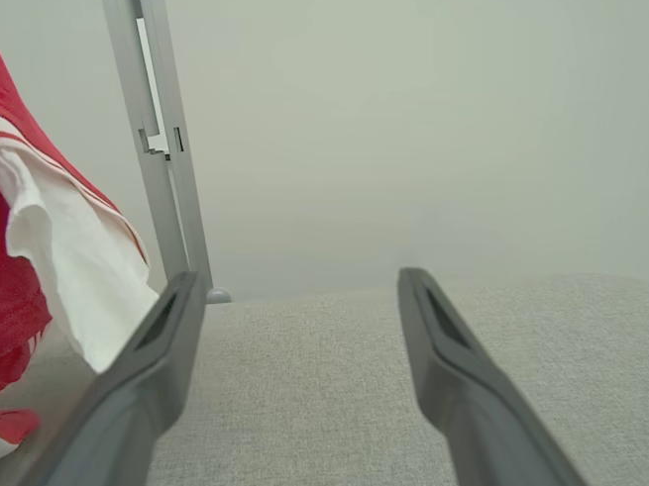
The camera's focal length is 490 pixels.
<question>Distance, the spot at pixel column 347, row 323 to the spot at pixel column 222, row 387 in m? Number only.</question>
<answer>0.126</answer>
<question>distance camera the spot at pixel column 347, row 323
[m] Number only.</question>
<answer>0.421</answer>
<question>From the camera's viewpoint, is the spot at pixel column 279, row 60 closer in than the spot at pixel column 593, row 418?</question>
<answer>no</answer>
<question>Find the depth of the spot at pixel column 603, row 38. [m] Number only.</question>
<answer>0.684</answer>
